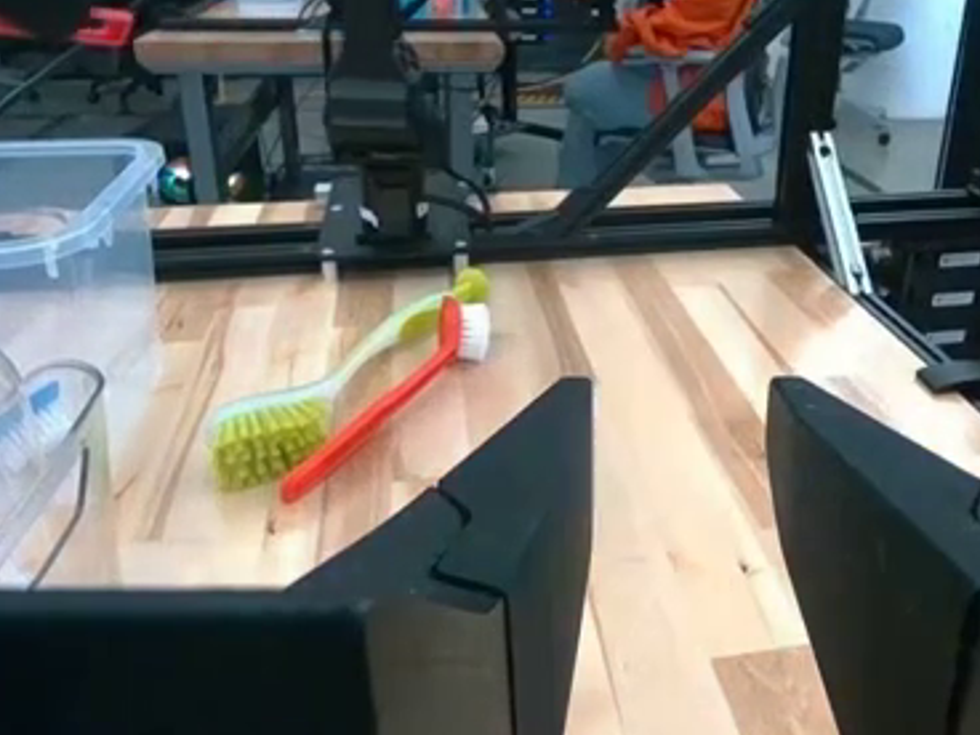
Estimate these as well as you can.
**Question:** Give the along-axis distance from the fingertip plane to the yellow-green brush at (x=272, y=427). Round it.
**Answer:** Around 0.31m

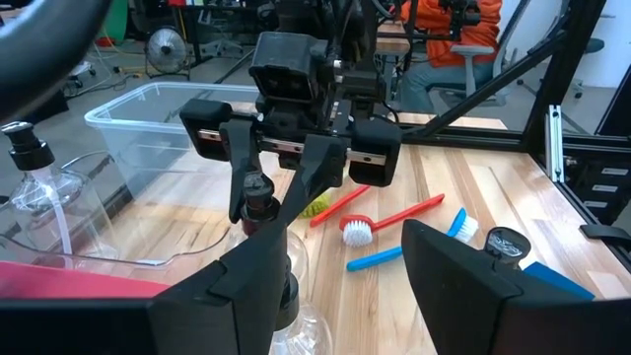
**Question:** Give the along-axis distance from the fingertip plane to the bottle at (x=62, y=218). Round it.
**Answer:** Around 0.21m

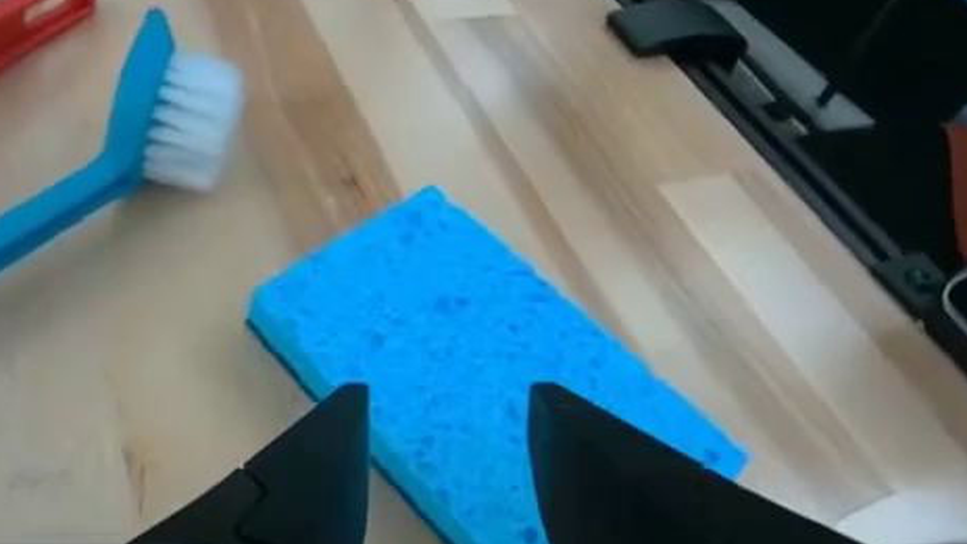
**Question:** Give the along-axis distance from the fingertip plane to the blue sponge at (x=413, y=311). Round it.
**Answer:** Around 0.05m

